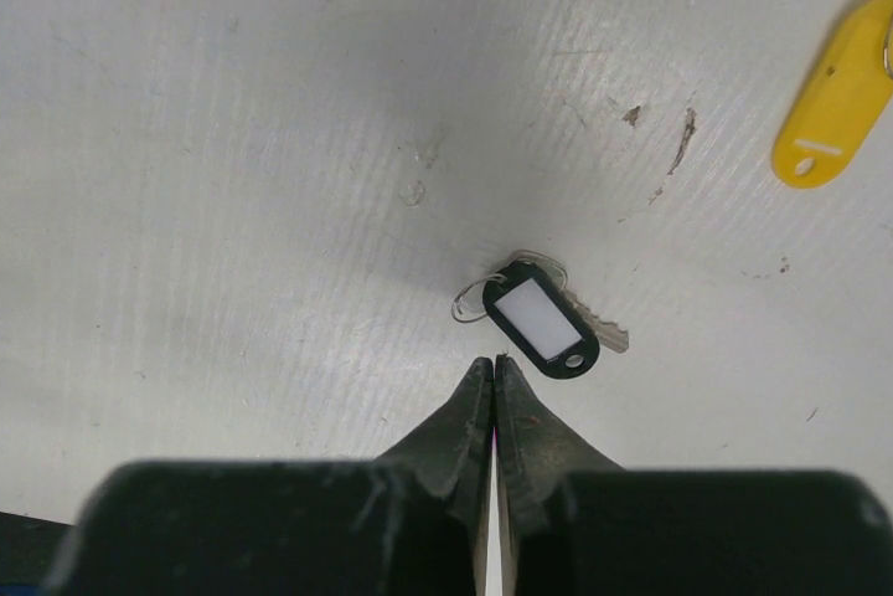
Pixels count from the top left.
Tell me how wide the black plastic key tag near [528, 307] is. Answer in inches. Answer: approx. 0.8 inches
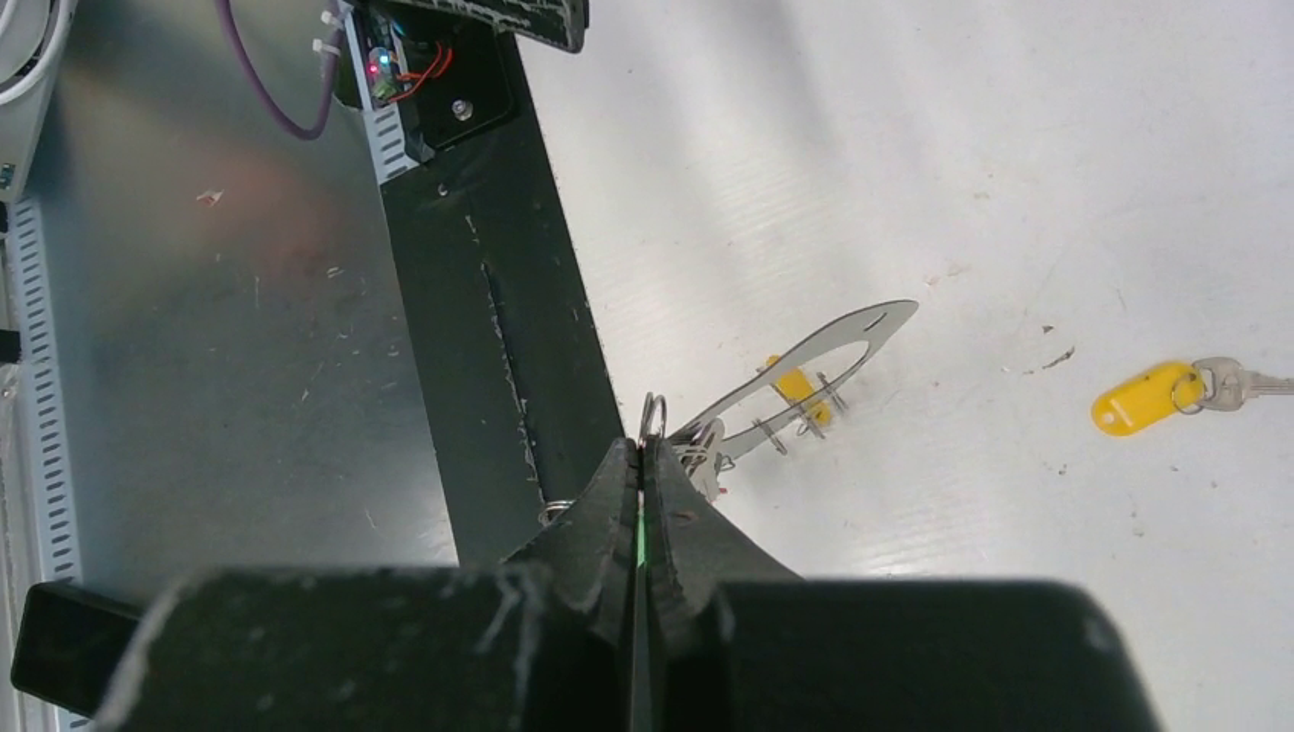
Tell me how wide the yellow-tagged key near [1162, 392] is. Answer in inches. Answer: approx. 0.9 inches
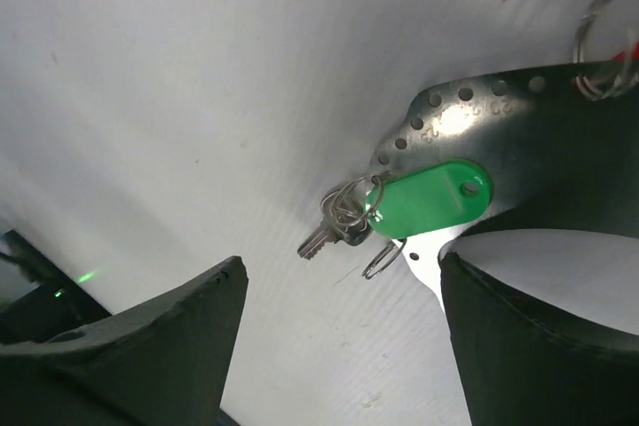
Tell me how wide the green-tagged key near [436, 199] is. Answer in inches. Answer: approx. 0.8 inches
